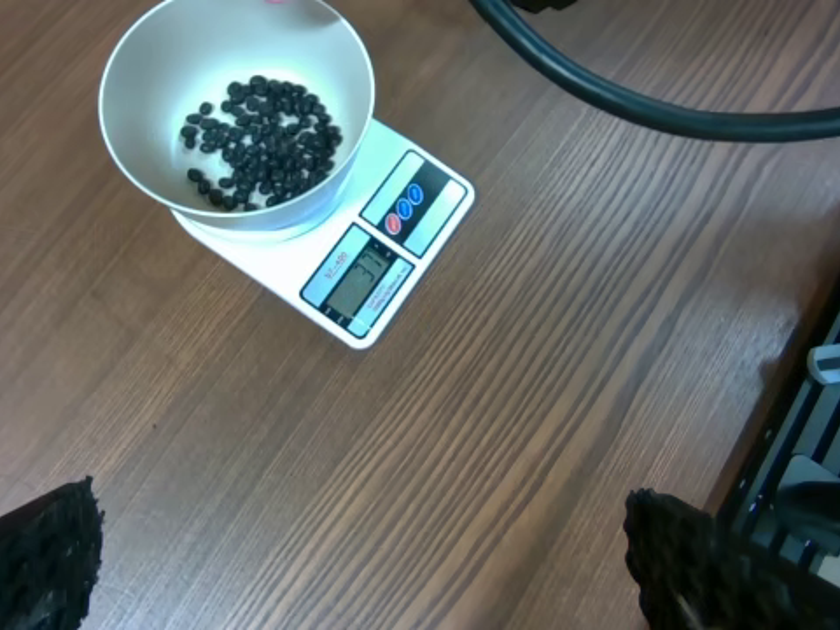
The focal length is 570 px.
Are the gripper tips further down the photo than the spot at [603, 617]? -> no
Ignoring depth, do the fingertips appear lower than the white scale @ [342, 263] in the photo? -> yes
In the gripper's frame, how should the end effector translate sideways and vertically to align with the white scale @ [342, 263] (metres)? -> 0.024 left, then 0.071 down
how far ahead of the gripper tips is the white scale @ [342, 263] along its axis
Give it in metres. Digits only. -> 0.307
